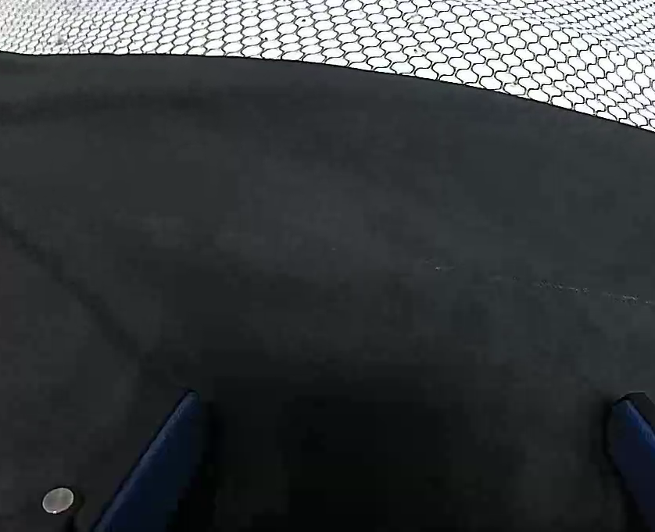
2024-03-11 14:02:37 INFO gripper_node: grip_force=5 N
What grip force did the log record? The log recorded a grip force of 5 N.
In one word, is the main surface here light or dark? Dark
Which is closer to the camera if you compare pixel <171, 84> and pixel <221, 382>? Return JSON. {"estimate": "pixel <221, 382>"}
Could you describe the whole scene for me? A plain, very dark grey surface that looks like cloth fills most of the view, with faint creases and a thin, broken pale line toward the right. Along the top is a white area covered in a black, wavy, net-like pattern. Two blue gripper fingers poke in at the bottom corners, and a small, round, silvery disc sits near the lower left.
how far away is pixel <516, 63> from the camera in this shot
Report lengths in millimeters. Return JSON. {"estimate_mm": 209}
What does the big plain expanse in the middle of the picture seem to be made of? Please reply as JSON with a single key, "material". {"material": "fabric"}
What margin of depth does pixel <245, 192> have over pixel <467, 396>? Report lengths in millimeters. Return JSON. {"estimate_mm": 40}
